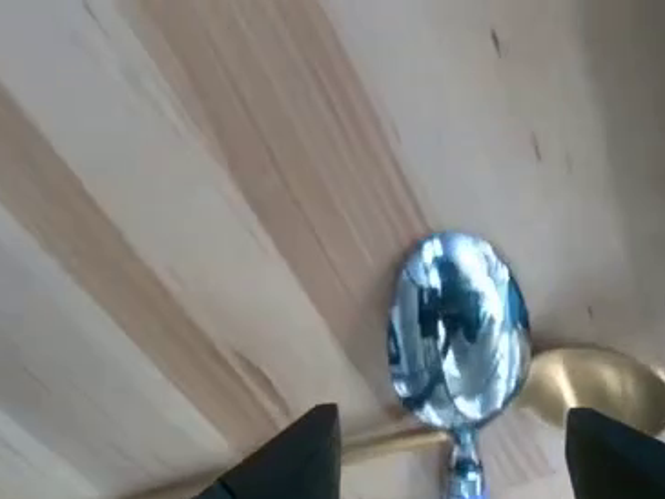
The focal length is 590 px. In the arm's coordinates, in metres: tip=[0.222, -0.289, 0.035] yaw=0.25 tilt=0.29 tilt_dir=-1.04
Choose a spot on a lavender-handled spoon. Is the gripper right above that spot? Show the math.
Lavender-handled spoon: at (456, 356)
Spot straight below the gripper: (446, 314)
Error right in the image ≈ 0.002 m
Error up in the image ≈ -0.012 m
Image right, in the arm's axes = (cos(yaw), sin(yaw)) = (cos(0.25), sin(0.25)) = (0.969, 0.247)
Image up, in the arm's axes = (-sin(yaw), cos(yaw)) = (-0.247, 0.969)
Move = error right × image right + error up × image up = 0.002 × (0.969, 0.247) + (-0.012) × (-0.247, 0.969) = (0.005, -0.011) m
Goal = tip + move = (0.222, -0.289) + (0.005, -0.011) = (0.227, -0.300) m
Distance to move = √(0.005² + (-0.011)²) = 0.012 m
Lined up (within 0.02 m)? 0.012 < 0.02, so yes
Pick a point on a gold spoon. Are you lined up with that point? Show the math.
Gold spoon: at (602, 386)
Spot straight below the gripper: (446, 314)
Error right in the image ≈ 0.042 m
Error up in the image ≈ -0.026 m
Image right, in the arm's axes = (cos(yaw), sin(yaw)) = (cos(0.25), sin(0.25)) = (0.969, 0.247)
Image up, in the arm's axes = (-sin(yaw), cos(yaw)) = (-0.247, 0.969)
Move = error right × image right + error up × image up = 0.042 × (0.969, 0.247) + (-0.026) × (-0.247, 0.969) = (0.047, -0.015) m
Goal = tip + move = (0.222, -0.289) + (0.047, -0.015) = (0.269, -0.304) m
Distance to move = √(0.047² + (-0.015)²) = 0.049 m
Lined up (within 0.02 m)? 0.049 ≥ 0.02, so no
